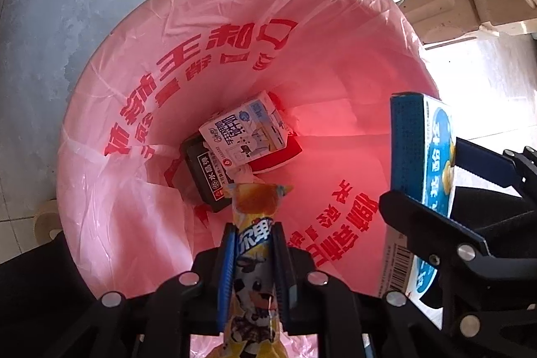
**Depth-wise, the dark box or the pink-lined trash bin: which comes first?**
pink-lined trash bin

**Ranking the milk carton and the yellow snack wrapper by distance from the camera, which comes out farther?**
milk carton

